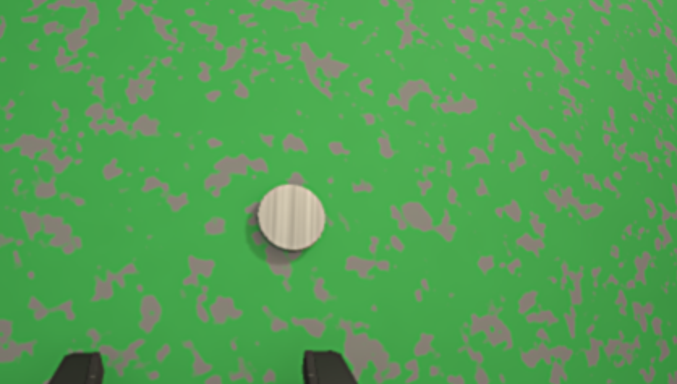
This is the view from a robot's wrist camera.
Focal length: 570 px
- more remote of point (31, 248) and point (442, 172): point (442, 172)
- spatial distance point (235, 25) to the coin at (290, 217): 6.6 cm
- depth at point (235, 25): 17.5 cm
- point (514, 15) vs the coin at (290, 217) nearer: the coin at (290, 217)
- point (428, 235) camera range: 16.8 cm
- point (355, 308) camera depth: 15.4 cm
